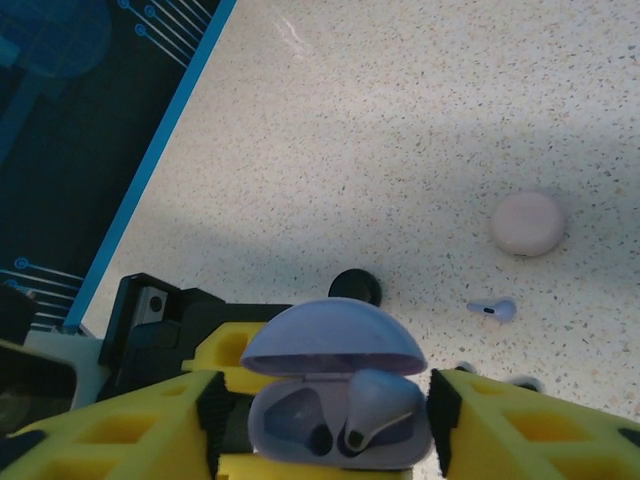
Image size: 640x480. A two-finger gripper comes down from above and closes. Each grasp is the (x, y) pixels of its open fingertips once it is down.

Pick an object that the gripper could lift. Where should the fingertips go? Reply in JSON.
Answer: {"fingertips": [[480, 243], [580, 211]]}

